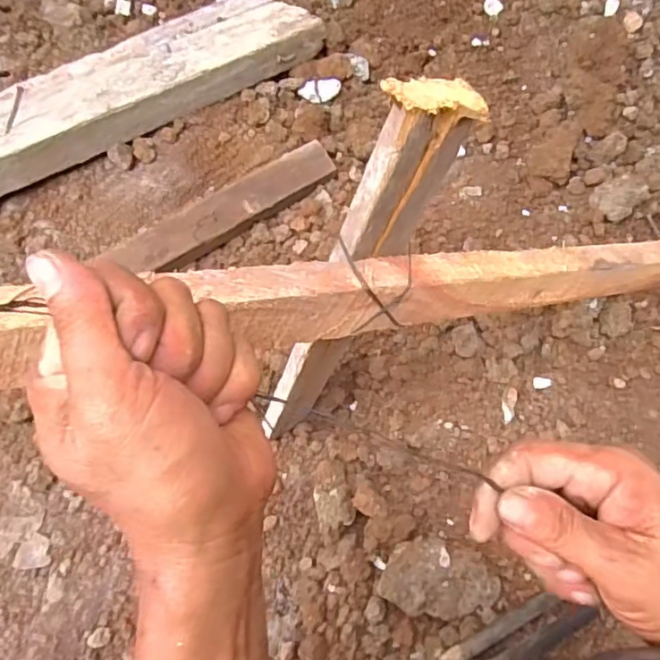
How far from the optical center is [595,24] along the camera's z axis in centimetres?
76.5

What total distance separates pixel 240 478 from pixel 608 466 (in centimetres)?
16.5

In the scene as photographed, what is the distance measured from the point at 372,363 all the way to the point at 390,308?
26.1 centimetres

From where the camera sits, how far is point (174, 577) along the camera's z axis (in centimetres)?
22.7

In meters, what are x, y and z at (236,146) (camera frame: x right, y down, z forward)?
(-0.126, -0.249, 0.807)

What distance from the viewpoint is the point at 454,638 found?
571 mm

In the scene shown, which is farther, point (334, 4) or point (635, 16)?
point (334, 4)

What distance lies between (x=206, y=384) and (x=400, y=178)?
0.186 meters

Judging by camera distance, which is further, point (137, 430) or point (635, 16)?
point (635, 16)

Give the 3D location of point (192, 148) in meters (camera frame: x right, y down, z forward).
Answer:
(-0.182, -0.243, 0.798)

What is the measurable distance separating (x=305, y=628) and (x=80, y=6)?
0.876 m

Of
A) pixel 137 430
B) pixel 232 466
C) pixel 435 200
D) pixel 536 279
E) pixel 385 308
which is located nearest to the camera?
pixel 137 430

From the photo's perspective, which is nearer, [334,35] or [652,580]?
[652,580]

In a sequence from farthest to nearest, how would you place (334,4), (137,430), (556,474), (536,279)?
1. (334,4)
2. (536,279)
3. (556,474)
4. (137,430)

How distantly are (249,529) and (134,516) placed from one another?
48 millimetres

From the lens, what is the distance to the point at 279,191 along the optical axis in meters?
0.759

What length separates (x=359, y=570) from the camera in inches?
23.50

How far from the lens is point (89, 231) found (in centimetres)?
79.0

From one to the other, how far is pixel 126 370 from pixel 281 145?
25.63 inches

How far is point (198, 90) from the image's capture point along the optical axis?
78.4 cm

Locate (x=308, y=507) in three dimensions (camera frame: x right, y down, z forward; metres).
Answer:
(-0.021, 0.185, 0.648)

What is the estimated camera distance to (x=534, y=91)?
0.819 metres

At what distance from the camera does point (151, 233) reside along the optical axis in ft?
2.376
